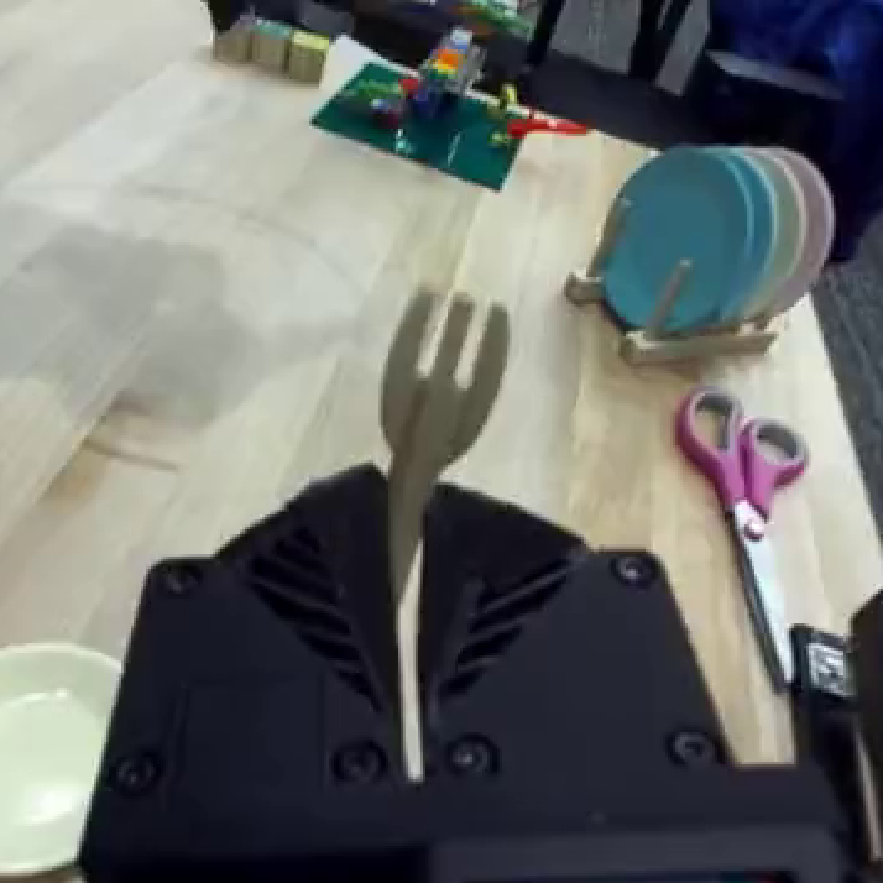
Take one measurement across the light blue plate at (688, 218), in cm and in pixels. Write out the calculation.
True size: about 9.3 cm
Edges: (622, 229), (765, 258)
Size in the image = sqrt((765 - 622)^2 + (258 - 229)^2) = 146 px
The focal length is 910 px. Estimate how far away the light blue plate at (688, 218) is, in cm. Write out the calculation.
Depth = focal length * true size / size in the image = 910 * 9.3 / 146 = 58.0 cm
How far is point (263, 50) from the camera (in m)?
0.756
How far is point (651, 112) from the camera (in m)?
1.742
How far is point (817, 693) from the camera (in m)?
0.390
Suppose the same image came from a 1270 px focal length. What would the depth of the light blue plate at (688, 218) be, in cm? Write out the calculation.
Depth = focal length * true size / size in the image = 1270 * 9.3 / 146 = 80.9 cm
